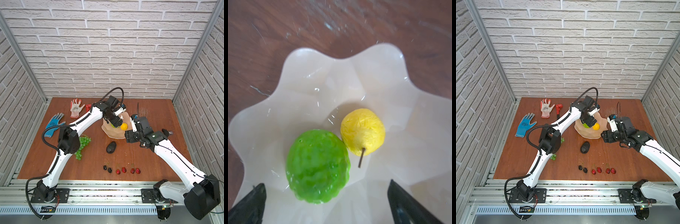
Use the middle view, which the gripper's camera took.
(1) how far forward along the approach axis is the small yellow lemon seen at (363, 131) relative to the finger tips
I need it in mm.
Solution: The small yellow lemon seen at (363, 131): 53 mm.
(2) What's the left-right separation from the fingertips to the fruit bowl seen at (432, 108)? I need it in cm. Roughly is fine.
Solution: 12 cm right to line up with the fruit bowl seen at (432, 108).
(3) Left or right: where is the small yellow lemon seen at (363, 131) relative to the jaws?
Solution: Right, judging by the image.
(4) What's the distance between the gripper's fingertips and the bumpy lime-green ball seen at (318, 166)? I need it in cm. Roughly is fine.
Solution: I estimate 3 cm.
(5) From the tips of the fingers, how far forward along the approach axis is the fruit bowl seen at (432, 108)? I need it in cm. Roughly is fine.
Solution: The fruit bowl seen at (432, 108): 6 cm.
